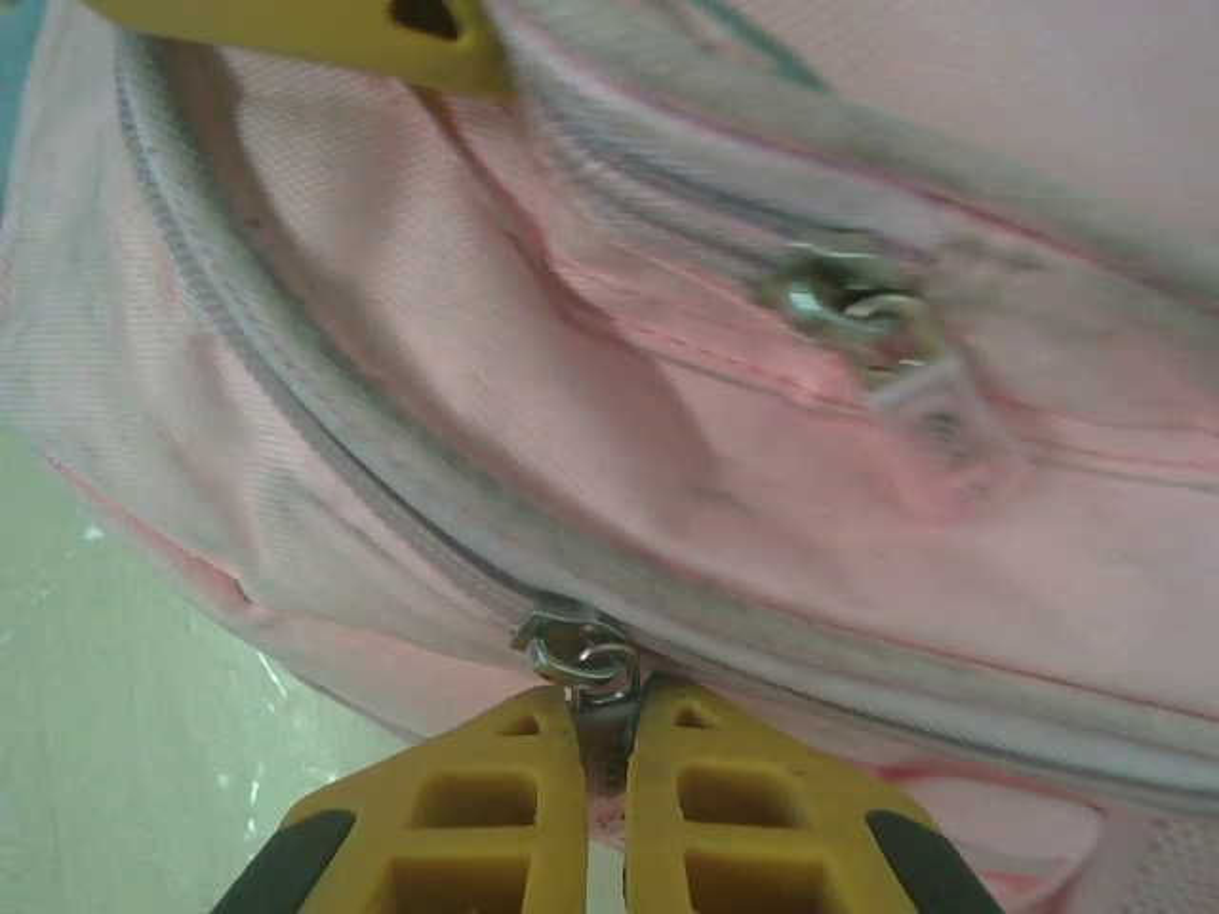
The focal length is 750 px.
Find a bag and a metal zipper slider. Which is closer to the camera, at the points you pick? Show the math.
Bag: pixel (945, 204), depth ≈ 5.8 cm
Metal zipper slider: pixel (574, 646), depth ≈ 8.5 cm
Depths: 5.8 < 8.5
Closer: bag
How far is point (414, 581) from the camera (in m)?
0.086
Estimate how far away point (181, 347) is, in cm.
8.4
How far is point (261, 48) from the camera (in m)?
0.061
